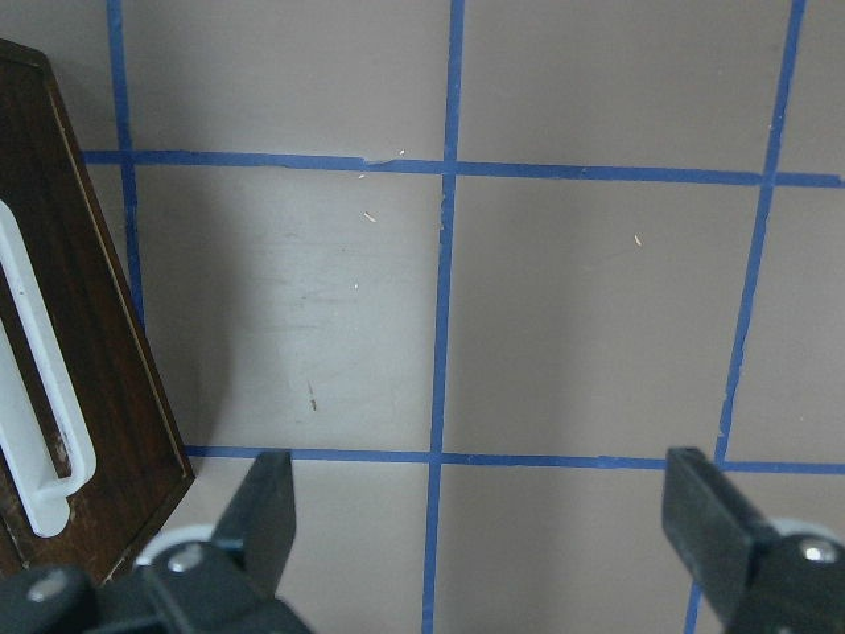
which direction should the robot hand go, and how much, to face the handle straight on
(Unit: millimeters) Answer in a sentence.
The planar move that aligns the end effector with the handle is 221 millimeters to the left and 88 millimeters down.
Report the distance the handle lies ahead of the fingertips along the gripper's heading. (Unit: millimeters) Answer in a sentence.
In the gripper's forward direction, the gap from the tips to the handle measures 146 millimeters.
